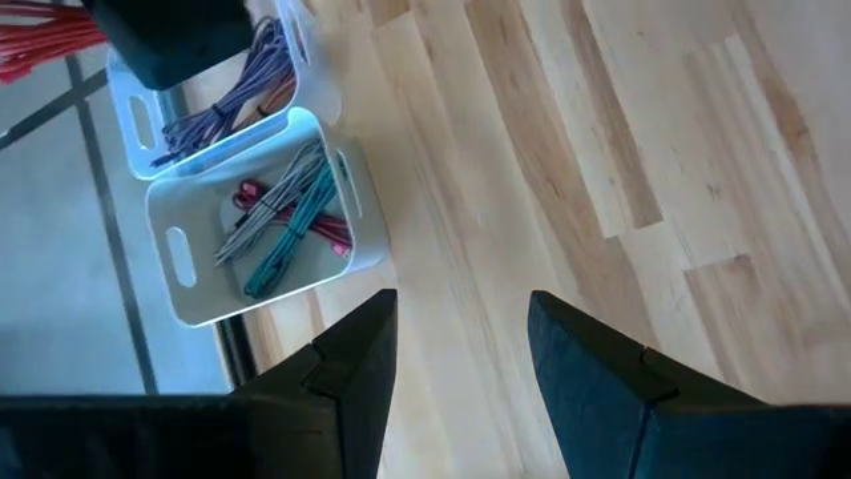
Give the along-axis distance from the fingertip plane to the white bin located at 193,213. The white bin located at 193,213 is 12.5 inches ahead.
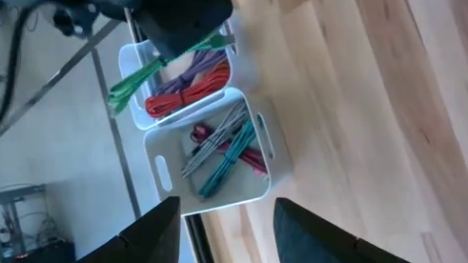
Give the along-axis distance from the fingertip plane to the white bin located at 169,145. The white bin located at 169,145 is 15.5 inches ahead.
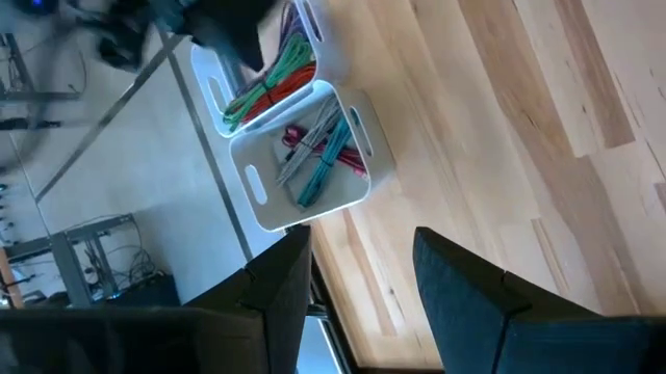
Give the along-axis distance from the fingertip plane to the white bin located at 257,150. The white bin located at 257,150 is 15.3 inches ahead.
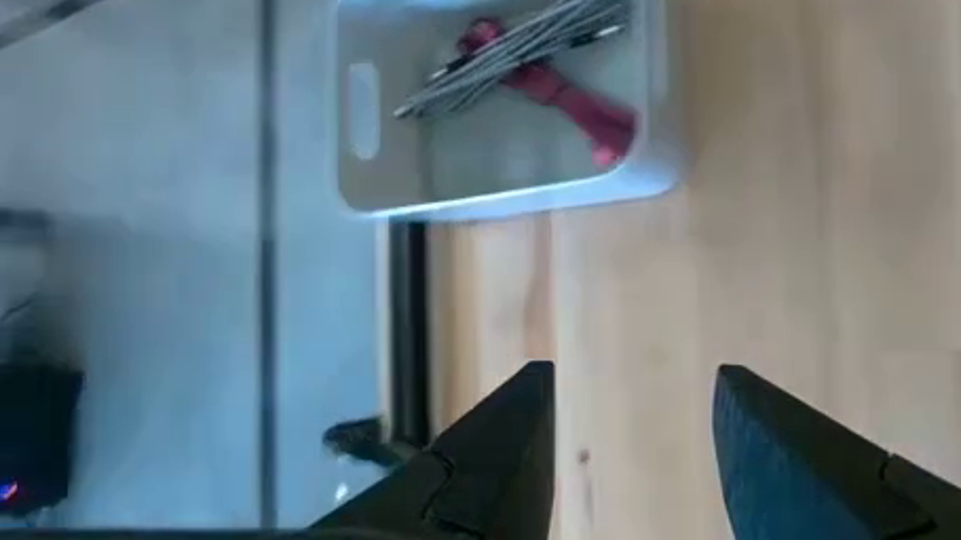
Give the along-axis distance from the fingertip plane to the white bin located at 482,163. The white bin located at 482,163 is 13.3 inches ahead.
